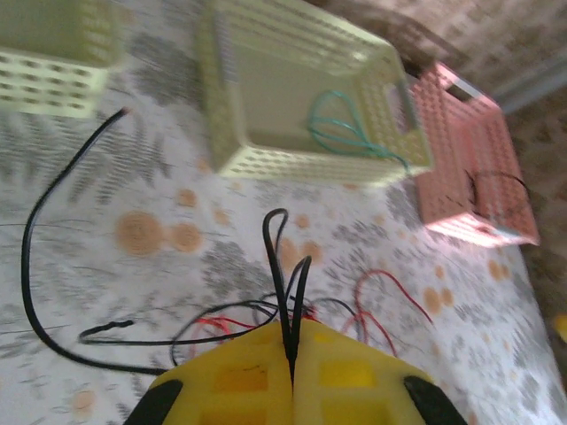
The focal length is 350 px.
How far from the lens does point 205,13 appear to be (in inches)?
14.34

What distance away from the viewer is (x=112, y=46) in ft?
0.830

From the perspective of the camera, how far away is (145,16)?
378mm

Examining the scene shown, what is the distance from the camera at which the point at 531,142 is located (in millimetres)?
785

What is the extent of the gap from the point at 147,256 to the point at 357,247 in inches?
10.19

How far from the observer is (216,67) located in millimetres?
338

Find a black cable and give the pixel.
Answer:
[274, 258]

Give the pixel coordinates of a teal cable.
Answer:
[345, 133]

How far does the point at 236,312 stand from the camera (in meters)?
0.326

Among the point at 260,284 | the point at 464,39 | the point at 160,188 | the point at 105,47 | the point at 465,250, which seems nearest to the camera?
the point at 105,47

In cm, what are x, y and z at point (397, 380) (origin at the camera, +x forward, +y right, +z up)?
(6.2, 2.0, -3.0)

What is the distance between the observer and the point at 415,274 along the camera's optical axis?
0.496 metres

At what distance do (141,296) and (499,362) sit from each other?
21.76 inches

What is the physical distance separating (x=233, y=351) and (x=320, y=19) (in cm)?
45.9

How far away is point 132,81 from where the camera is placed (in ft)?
1.125

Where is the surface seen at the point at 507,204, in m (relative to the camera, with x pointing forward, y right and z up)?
(0.624, 0.402, 0.015)

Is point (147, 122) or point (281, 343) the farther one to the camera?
point (147, 122)

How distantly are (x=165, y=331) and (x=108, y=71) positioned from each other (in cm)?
20.7

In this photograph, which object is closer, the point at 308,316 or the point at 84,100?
the point at 84,100
